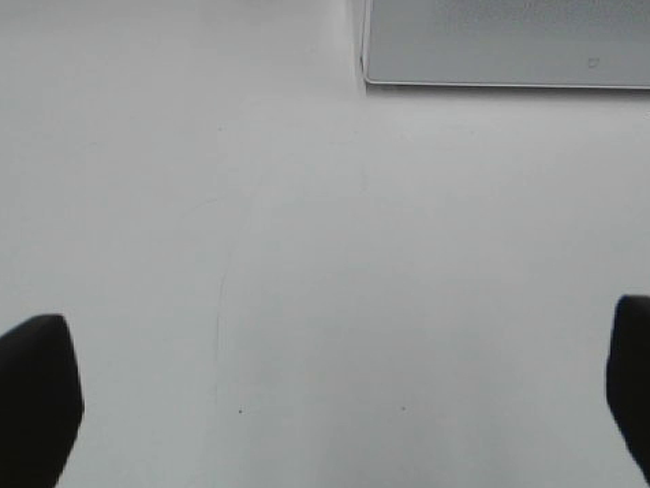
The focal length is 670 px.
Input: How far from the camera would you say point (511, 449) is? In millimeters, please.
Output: approx. 368 millimeters
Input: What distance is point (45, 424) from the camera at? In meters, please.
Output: approx. 0.112 meters
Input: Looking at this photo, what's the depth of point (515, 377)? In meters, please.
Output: approx. 0.392 meters
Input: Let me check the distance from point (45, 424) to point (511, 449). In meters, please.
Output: approx. 0.305 meters
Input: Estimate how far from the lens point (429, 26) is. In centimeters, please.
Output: approx. 47.8 centimeters
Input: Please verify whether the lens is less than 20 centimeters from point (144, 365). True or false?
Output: false
